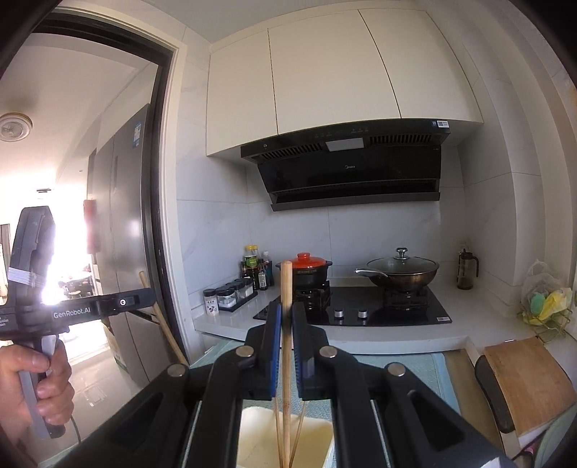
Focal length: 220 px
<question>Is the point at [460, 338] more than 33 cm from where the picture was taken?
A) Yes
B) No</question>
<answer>A) Yes</answer>
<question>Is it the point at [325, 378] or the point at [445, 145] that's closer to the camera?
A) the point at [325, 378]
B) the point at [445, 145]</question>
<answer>A) the point at [325, 378]</answer>
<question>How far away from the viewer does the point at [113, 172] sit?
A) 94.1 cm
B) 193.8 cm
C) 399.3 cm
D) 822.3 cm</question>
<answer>A) 94.1 cm</answer>
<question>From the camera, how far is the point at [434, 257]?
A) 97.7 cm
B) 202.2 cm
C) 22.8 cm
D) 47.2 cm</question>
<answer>A) 97.7 cm</answer>
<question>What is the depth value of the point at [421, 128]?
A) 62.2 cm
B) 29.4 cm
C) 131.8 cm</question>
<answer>A) 62.2 cm</answer>
